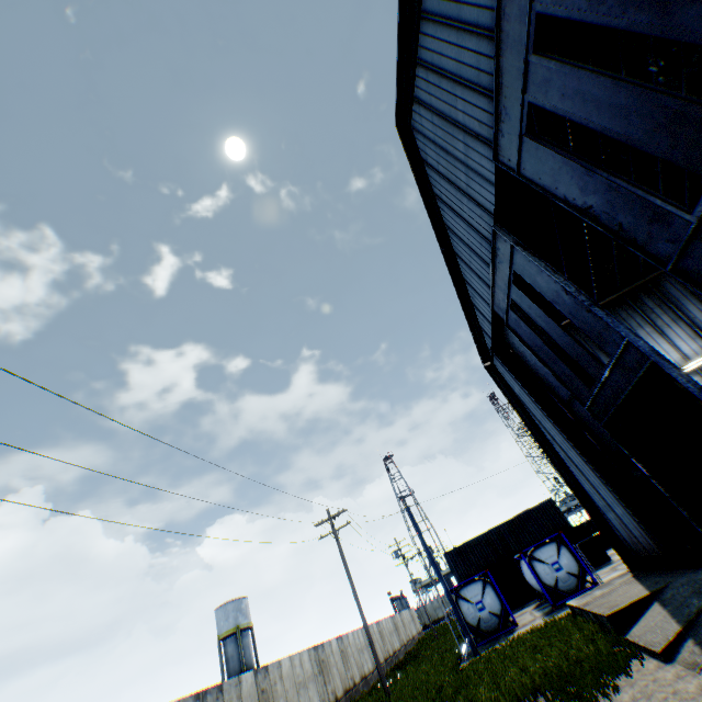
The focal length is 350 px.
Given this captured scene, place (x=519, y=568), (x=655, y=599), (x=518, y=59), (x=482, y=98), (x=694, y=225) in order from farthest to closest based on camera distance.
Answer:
(x=519, y=568) > (x=655, y=599) > (x=482, y=98) > (x=518, y=59) > (x=694, y=225)

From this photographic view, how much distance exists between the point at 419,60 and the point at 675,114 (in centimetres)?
868

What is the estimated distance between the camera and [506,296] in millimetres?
13680

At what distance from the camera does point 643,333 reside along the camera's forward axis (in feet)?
62.1

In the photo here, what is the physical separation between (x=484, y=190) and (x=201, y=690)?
815 inches

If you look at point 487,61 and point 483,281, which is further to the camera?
point 483,281

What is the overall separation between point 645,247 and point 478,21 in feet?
21.2

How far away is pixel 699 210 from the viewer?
225 inches

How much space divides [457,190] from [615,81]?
7.55m

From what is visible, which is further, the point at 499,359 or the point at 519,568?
the point at 519,568

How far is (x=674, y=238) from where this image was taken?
634 centimetres

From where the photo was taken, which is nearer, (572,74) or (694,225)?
(694,225)

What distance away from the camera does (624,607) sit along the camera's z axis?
1072 centimetres

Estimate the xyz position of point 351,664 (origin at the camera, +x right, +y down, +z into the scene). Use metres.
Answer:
(0.04, 22.33, 25.03)

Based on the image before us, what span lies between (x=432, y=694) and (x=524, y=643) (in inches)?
167

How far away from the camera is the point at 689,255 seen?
6.23 metres

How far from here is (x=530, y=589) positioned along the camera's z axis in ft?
94.3

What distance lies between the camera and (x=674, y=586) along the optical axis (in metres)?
10.2

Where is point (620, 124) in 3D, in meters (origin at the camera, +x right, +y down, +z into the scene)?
(4.75, -4.00, 6.20)

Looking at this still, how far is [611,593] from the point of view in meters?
13.1

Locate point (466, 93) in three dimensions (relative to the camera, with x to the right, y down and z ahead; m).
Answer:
(3.27, -7.28, 9.93)

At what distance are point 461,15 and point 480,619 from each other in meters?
27.6

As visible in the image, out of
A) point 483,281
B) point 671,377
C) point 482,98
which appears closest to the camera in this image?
point 671,377
